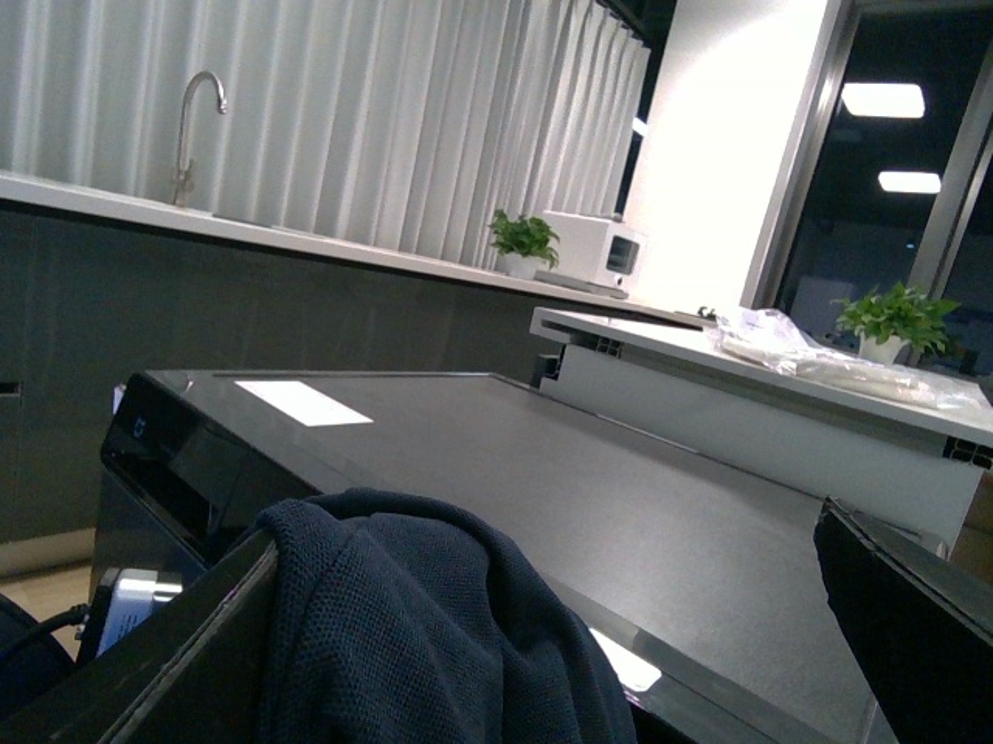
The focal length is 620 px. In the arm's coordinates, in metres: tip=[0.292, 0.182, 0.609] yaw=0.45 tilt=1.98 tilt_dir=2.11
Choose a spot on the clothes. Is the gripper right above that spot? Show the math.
Clothes: pixel (419, 636)
Where the gripper would land: below the image
Offset right in the image ≈ -0.015 m
Offset up in the image ≈ -0.011 m, after correcting for the viewing angle (in raw pixels, the point is above the landing spot)
Image right, in the arm's axes = (cos(yaw), sin(yaw)) = (cos(0.45), sin(0.45)) = (0.900, 0.435)
Image up, in the arm's axes = (-sin(yaw), cos(yaw)) = (-0.435, 0.900)
Move = offset right * image right + offset up * image up = -0.015 * (0.900, 0.435) + (-0.011) * (-0.435, 0.900) = (-0.009, -0.016) m
New position = tip + move = (0.292, 0.182) + (-0.009, -0.016) = (0.283, 0.166) m
Length of the move = sqrt((-0.009)^2 + (-0.016)^2) = 0.018 m
Lined up (within 0.02 m)? 0.018 < 0.02, so yes
